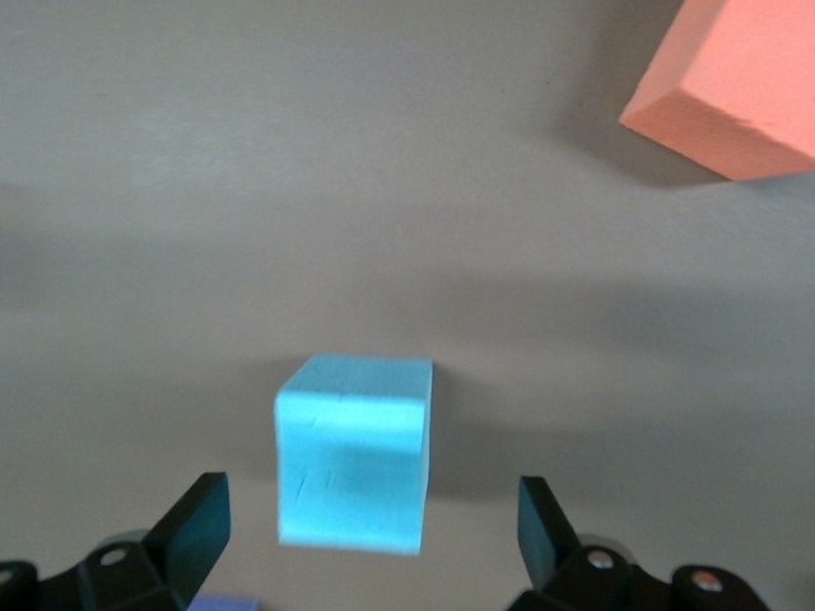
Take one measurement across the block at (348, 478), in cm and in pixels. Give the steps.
Real span ≈ 8.4 cm
Endpoints: (344, 547), (357, 356)
Span in pixels = √((357 − 344)² + (547 − 356)²) = 191 px
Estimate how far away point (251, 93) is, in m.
0.227
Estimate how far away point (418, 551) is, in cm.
26.0
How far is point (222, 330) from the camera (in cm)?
24.8
